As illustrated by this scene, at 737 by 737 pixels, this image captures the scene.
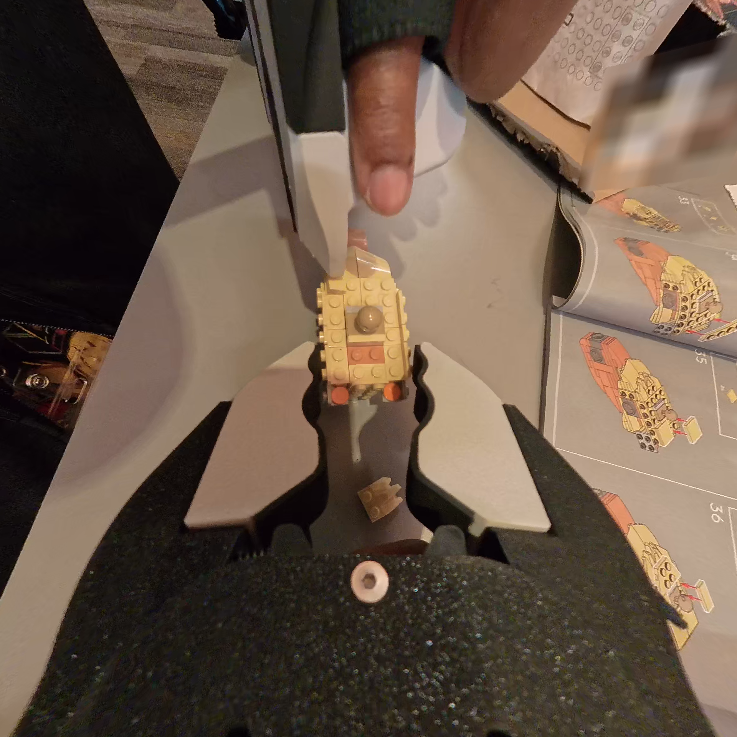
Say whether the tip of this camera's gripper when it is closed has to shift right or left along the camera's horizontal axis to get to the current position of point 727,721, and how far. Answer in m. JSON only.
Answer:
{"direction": "right", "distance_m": 0.161}

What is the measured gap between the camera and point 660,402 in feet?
0.61

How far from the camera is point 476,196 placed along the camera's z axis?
23.8 centimetres

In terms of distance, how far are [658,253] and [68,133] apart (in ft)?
1.11

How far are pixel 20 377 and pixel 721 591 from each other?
14.65 inches

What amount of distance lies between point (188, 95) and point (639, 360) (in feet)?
6.75

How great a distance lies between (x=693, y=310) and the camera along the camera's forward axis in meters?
0.18

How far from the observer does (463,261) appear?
0.710ft

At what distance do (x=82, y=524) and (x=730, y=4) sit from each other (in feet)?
1.66

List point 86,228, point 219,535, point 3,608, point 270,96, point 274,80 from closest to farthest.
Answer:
point 219,535, point 274,80, point 270,96, point 3,608, point 86,228

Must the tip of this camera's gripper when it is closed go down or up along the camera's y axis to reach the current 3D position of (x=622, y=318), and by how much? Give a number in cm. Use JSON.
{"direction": "up", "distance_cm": 2.1}

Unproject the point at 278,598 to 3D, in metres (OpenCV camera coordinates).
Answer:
(-0.014, 0.035, 0.047)

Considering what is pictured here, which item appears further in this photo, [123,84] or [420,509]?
[123,84]

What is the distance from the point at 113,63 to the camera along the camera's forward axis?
18.8 centimetres

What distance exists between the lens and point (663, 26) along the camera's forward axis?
0.681 ft

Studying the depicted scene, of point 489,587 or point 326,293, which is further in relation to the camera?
point 326,293

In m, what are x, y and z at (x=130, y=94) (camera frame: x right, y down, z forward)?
(-0.156, -0.180, 0.203)

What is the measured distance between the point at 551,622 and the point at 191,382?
182 mm

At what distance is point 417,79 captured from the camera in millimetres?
83

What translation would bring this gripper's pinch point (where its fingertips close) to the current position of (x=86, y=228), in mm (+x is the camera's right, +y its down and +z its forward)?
(-164, -72, 36)

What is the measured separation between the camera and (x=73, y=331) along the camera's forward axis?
0.587ft

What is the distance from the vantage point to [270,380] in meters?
0.10

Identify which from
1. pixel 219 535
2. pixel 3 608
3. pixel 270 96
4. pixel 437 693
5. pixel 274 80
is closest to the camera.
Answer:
pixel 437 693

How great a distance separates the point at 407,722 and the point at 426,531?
0.420 feet

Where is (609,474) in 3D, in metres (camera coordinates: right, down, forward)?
(0.132, 0.058, 0.170)

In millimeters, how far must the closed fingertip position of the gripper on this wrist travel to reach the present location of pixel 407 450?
63

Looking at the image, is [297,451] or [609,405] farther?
[609,405]
